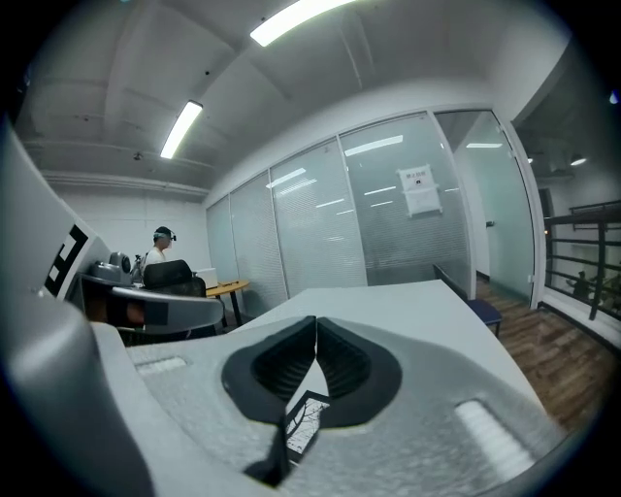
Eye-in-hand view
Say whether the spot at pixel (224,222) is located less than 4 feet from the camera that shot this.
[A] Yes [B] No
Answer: B
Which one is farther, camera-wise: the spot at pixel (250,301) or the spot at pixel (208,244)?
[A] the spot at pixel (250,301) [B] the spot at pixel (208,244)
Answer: B
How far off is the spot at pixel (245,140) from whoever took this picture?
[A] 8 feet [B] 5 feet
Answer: A
